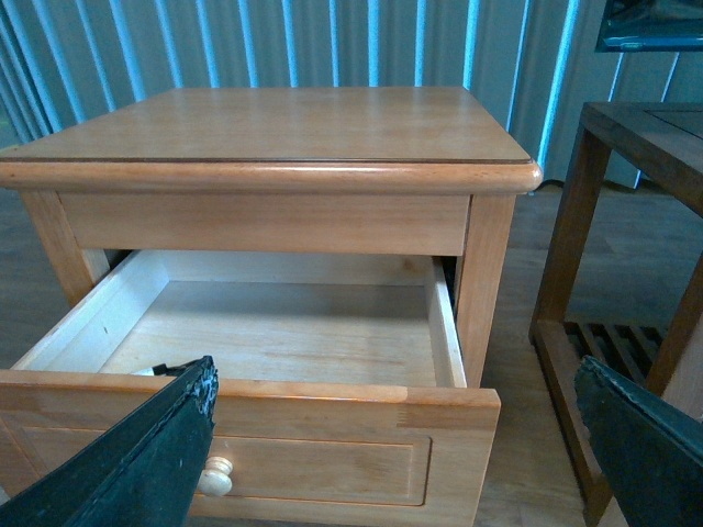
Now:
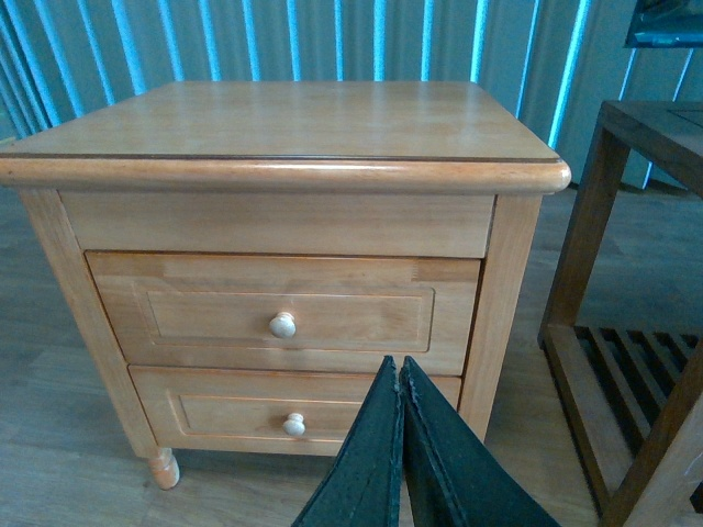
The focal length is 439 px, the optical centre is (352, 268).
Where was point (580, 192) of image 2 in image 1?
[565, 193]
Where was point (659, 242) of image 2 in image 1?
[650, 241]
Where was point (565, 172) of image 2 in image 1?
[536, 173]
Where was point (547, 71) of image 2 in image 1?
[538, 75]
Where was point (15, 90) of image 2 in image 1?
[18, 97]
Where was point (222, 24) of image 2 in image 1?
[219, 31]
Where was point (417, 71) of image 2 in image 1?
[411, 77]
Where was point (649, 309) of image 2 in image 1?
[638, 306]
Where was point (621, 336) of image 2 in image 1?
[609, 331]
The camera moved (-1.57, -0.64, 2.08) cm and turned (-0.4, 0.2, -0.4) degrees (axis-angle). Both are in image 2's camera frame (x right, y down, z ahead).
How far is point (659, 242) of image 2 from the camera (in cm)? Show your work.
Same point in image 1: (650, 241)
Lens distortion: small
With the camera's turn undone = (650, 241) rotated by (0.4, -0.2, 0.4) degrees = (648, 240)
Parallax in x = 648 − 659 = -11 px
Pixels from centre = 648 − 352 = 296 px
Depth = (focal length × move right − pixels from centre × move ahead) / parallax = (439 × (-1.57) − 296 × 2.08) / (-11) = (-689.23 − 615.68) / (-11) = -1304.91 / (-11) = 118.6 cm
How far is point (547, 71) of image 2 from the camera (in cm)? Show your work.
Same point in image 1: (538, 75)
Lens distortion: small
With the camera's turn undone = (538, 75) rotated by (0.4, -0.2, 0.4) degrees = (538, 73)
Parallax in x = 538 − 547 = -9 px, too small to triangulate
Depth ≈ 122.6 cm
